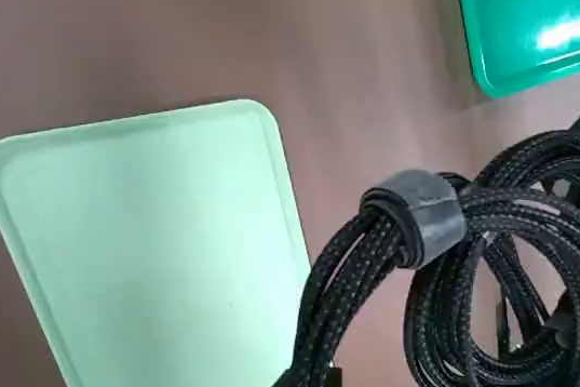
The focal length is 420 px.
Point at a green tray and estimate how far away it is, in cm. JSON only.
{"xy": [151, 230], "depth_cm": 41.7}
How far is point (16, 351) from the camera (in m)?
0.38
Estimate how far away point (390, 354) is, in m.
0.58
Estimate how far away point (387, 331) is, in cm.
56.7
